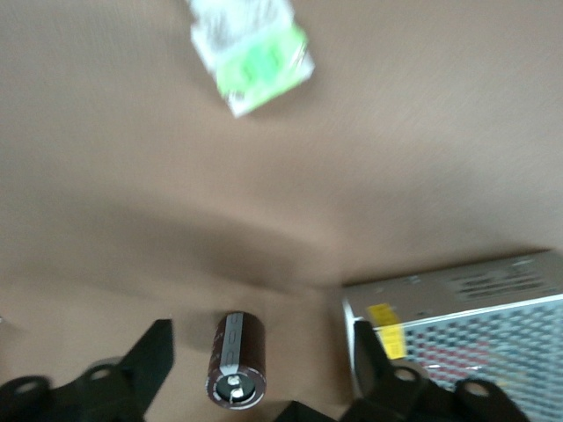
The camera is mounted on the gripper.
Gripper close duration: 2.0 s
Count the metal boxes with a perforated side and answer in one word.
One
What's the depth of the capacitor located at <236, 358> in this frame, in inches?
6.7 inches
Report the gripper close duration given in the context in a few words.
2.0 s
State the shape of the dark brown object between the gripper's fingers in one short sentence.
It is a cylinder.
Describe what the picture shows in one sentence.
A black gripper reaches over a tan surface holding a dark cylindrical component, a perforated metal box and a blurry white and green item.
